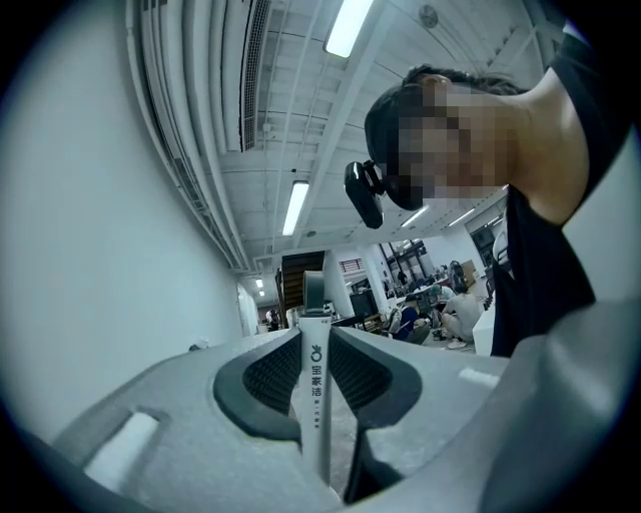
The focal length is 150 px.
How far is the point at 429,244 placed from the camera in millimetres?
5263

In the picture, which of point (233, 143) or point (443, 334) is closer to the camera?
point (233, 143)

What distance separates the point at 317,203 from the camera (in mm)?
2653

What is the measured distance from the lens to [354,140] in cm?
160.6

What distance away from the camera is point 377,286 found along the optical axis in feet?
12.437

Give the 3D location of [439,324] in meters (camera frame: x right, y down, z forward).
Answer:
(2.708, 1.552, 2.595)

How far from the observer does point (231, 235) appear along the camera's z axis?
237.9cm

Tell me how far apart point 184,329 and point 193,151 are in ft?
5.233

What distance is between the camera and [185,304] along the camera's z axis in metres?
1.227

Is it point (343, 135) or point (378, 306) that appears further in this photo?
point (378, 306)

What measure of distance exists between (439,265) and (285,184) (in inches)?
241.78

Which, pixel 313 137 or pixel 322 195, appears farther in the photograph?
pixel 322 195

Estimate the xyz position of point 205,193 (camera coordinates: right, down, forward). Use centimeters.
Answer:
(-115.8, -63.1, 133.3)

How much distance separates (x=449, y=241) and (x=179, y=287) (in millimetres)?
7280

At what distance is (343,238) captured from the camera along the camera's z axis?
420.4 centimetres

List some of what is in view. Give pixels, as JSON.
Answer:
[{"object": "toilet brush", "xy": [312, 372]}]

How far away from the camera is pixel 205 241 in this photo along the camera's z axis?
211.9cm

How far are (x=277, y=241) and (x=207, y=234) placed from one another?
1.569 m
